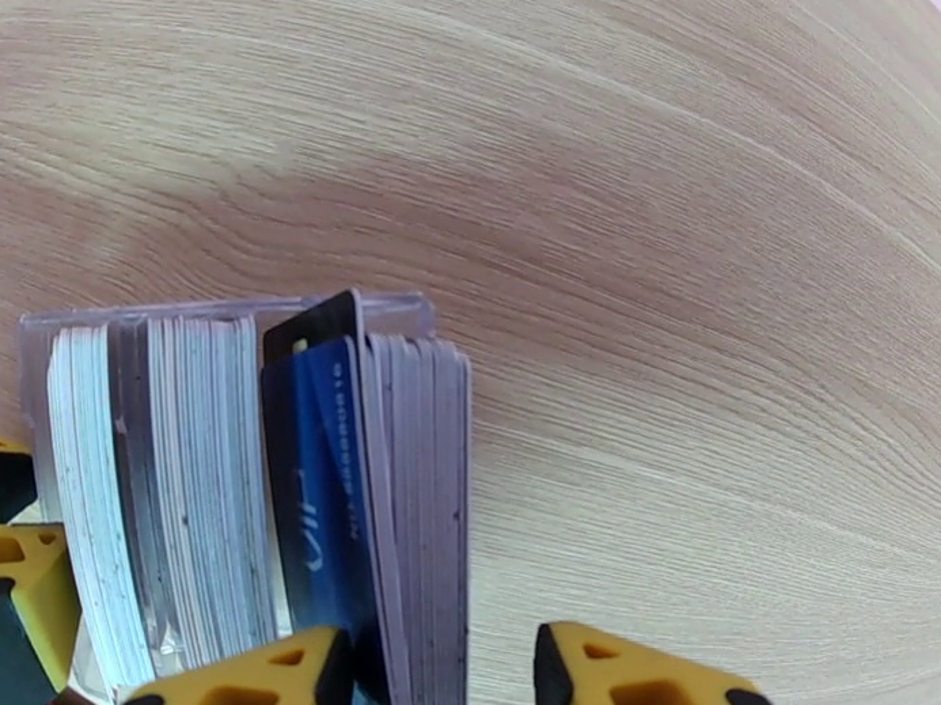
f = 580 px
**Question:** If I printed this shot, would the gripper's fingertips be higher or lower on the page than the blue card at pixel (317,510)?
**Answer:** lower

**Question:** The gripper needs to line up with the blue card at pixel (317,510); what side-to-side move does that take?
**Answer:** left 0.022 metres

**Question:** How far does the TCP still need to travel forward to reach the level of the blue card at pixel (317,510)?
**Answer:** 0.013 metres

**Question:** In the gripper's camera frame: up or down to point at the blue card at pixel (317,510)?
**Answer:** up

